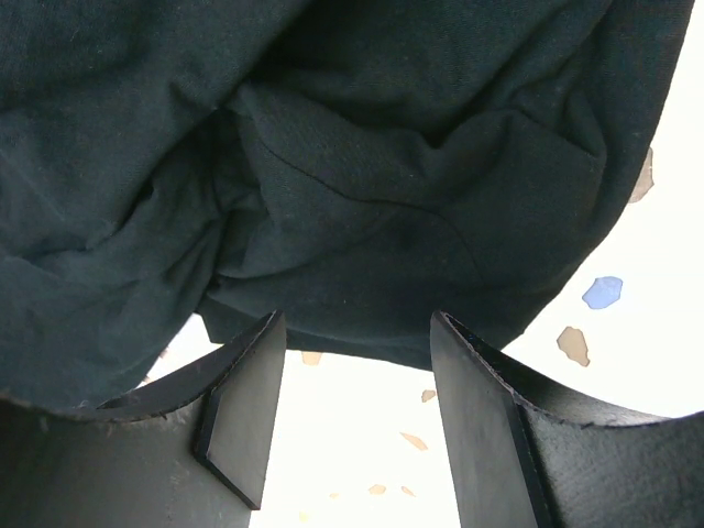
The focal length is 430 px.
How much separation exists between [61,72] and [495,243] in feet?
0.494

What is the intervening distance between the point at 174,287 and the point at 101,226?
1.69 inches

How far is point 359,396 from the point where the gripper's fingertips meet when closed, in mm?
93

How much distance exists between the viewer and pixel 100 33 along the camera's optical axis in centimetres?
12.8

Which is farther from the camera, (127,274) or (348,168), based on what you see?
(127,274)

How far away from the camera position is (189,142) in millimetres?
154

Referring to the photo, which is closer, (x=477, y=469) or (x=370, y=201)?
(x=477, y=469)

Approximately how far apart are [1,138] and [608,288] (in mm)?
221

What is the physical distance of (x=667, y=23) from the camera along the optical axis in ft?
0.393

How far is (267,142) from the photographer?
0.141 meters

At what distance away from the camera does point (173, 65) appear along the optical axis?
133 mm

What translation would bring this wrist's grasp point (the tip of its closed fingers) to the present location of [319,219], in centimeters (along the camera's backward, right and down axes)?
(-0.2, -1.3, -3.6)

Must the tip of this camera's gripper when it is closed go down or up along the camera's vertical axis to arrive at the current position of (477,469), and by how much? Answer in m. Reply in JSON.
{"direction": "down", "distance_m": 0.025}

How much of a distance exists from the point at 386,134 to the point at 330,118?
19 mm

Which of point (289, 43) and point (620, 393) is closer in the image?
point (289, 43)

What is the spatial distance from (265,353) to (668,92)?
140 millimetres

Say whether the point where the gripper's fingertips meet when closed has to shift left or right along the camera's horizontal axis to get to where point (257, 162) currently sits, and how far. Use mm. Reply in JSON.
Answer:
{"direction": "left", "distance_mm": 36}

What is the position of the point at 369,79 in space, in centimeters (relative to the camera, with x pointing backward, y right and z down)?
(-14.4, 0.3, -6.4)

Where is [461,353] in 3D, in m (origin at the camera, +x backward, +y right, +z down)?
(-0.111, 0.026, 0.021)

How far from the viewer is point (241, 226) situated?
0.188 metres

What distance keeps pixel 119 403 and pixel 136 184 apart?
9.6 centimetres

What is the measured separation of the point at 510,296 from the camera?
0.162 meters

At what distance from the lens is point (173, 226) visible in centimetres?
16.8

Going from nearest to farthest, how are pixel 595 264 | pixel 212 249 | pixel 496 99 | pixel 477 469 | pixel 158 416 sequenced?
pixel 158 416
pixel 477 469
pixel 496 99
pixel 595 264
pixel 212 249

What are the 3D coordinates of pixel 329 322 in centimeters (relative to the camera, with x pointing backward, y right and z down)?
(-19.2, -1.4, 2.3)

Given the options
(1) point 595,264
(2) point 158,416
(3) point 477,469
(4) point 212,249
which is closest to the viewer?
(2) point 158,416

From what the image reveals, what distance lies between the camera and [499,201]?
5.76 inches
